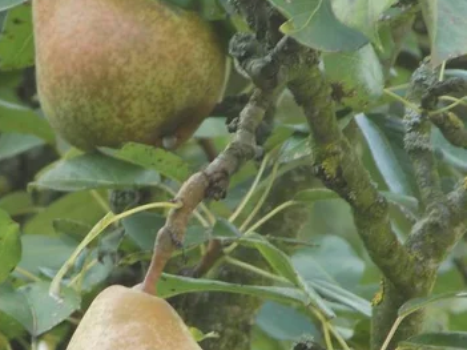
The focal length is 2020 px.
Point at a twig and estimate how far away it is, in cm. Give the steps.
Location: (206, 185)
Endpoints: (143, 286), (268, 97)
Span in the image = √((268 - 143)² + (286 - 97)²) = 227 px
Physical span ≈ 8.0 cm
Depth = focal length × physical span / span in the image = 2020 × 8.0 / 227 = 71.2 cm
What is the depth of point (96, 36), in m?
0.81
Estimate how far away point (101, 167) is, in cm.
84.3
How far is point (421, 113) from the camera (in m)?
0.85
